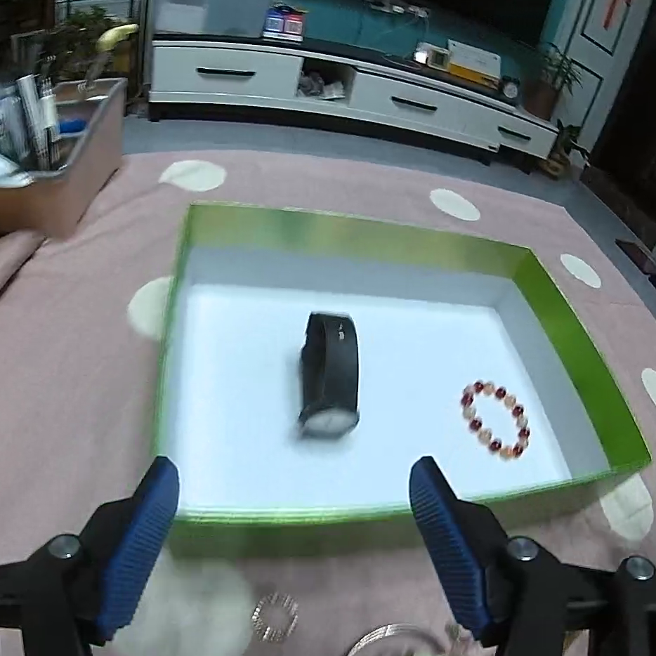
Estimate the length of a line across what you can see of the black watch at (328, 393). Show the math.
Physical span ≈ 7.2 cm
Opposite edges: (328, 312), (328, 439)
Span in the image = 439 - 312 = 127 px
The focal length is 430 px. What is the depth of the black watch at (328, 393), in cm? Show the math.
Distance = focal length · physical span / span in the image = 430 · 7.2 / 127 = 24.4 cm
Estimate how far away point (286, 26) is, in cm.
141.7
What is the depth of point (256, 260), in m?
0.30
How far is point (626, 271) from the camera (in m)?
1.56
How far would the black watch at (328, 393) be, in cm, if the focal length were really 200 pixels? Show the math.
Distance = focal length · physical span / span in the image = 200 · 7.2 / 127 = 11.3 cm
